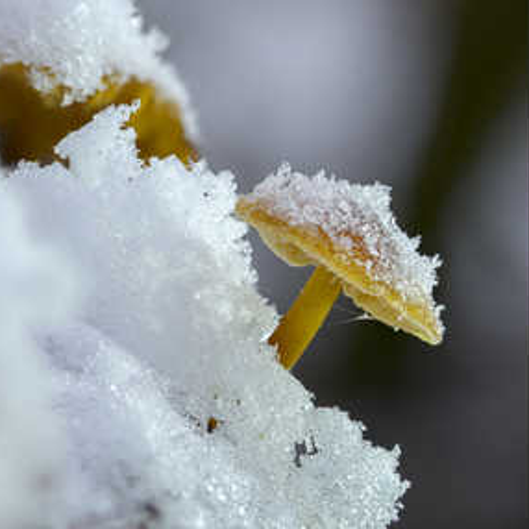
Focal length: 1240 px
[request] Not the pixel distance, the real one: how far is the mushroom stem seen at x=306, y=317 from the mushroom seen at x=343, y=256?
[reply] 0.7 centimeters.
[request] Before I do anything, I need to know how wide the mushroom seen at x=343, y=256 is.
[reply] 2.0 centimeters.
